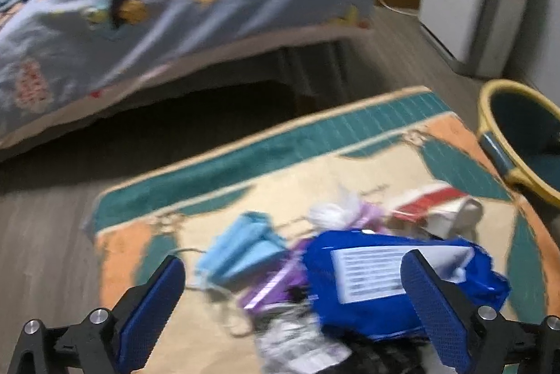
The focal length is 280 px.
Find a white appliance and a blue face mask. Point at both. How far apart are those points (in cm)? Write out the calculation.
White appliance: pixel (485, 6), depth ≈ 58.6 cm
Blue face mask: pixel (249, 245), depth ≈ 24.3 cm
Difference across the image ≈ 87.6 cm
Depth difference = 58.6 − 24.3 = 34.3 cm
Distance = √(difference across the image² + depth difference²) = √(87.6² + 34.3²) = 94.1 cm
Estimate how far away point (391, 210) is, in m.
0.260
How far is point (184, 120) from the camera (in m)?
0.727
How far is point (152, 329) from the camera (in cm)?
7.6
